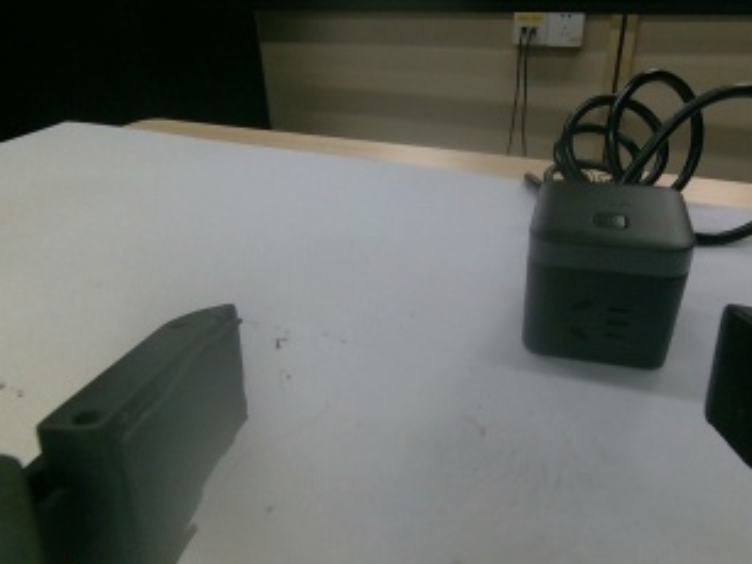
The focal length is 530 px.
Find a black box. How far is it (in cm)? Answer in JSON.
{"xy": [611, 229], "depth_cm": 19.7}
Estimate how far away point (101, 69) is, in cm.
99.3
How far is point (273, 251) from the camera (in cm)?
31.5
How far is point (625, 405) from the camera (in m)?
0.20
